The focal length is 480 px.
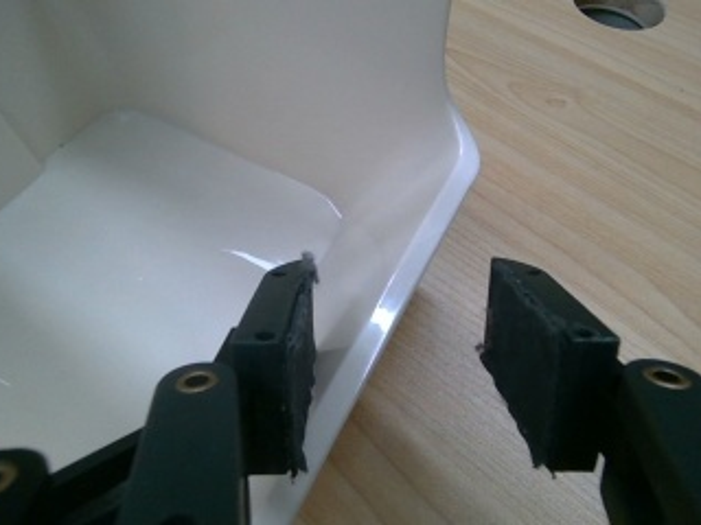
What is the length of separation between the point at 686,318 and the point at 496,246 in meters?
0.070

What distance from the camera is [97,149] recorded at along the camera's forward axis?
20.1 cm

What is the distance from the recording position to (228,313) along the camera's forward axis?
16.2 centimetres

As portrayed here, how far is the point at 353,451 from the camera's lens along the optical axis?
0.460 ft

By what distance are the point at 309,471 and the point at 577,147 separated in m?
0.188

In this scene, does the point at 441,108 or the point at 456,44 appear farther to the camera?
the point at 456,44

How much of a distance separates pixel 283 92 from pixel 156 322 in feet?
0.293

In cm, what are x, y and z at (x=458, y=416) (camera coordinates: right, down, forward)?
(3.3, 4.8, 14.6)

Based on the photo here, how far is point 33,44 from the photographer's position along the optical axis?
17.9 centimetres

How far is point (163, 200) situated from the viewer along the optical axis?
0.615ft

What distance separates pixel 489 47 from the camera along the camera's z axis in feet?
0.794

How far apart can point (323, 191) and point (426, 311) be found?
63mm

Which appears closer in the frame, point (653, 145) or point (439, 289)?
point (439, 289)

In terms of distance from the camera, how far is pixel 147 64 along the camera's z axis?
0.630ft

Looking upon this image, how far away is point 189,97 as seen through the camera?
0.634ft

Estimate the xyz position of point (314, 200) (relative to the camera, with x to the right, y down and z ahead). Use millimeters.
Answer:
(-14, -25, 189)

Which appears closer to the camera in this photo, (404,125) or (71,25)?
(404,125)

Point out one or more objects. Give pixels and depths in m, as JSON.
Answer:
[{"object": "drawer", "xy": [139, 285], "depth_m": 0.165}]
